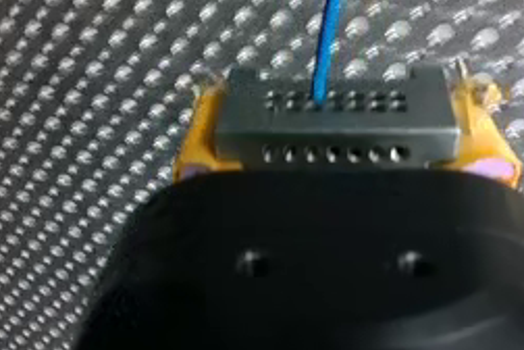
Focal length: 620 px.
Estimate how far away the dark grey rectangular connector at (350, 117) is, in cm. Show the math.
Real span ~ 4.7 cm
Endpoints: (219, 119), (454, 117)
Span in the image = sqrt((454 - 219)**2 + (119 - 117)**2) = 235 px
Depth = focal length * real span / span in the image = 620 * 4.7 / 235 = 12.4 cm
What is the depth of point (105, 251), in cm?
43.6
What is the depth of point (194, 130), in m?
0.132
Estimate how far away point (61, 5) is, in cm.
35.9
